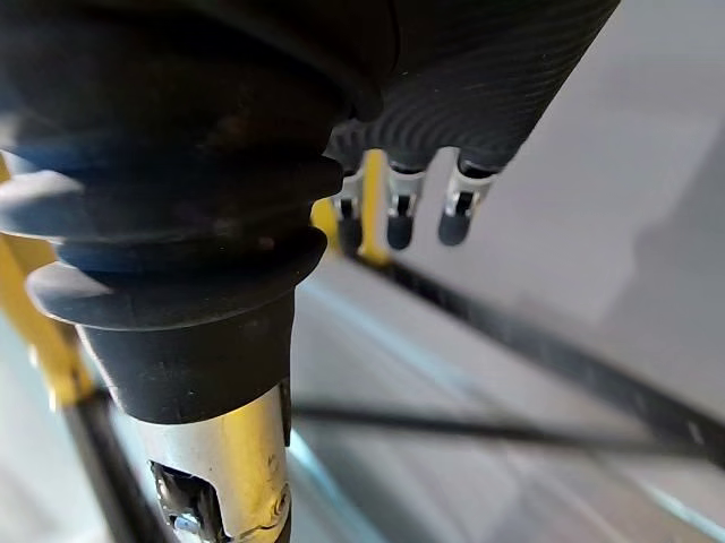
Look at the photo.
range the spot at pixel (265, 277) to the spot at pixel (280, 354) (centimetres): 2.7
3D distance between the spot at pixel (147, 429) and the spot at pixel (202, 525) (centimetres): 3.4
measured distance the spot at pixel (495, 173) to the spot at pixel (411, 82) (centimetres): 7.3
nearer to lens (the spot at pixel (202, 525) / the spot at pixel (348, 103)): spot at pixel (348, 103)
which farther the spot at pixel (495, 173) vs the spot at pixel (265, 277): spot at pixel (495, 173)
